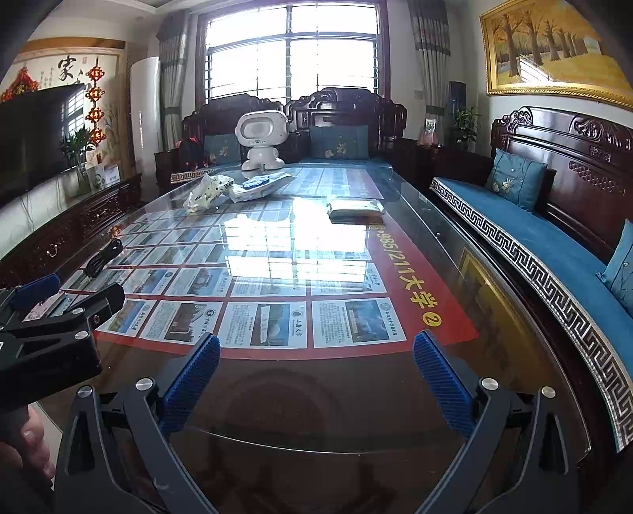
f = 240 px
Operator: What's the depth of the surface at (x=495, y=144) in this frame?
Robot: 1.323 m
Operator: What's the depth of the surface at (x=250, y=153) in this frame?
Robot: 1.096 m
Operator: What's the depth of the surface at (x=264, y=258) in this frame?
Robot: 0.382 m
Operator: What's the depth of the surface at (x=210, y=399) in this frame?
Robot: 0.179 m
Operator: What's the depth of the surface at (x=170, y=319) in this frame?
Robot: 0.259 m
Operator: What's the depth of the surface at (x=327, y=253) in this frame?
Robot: 0.396 m
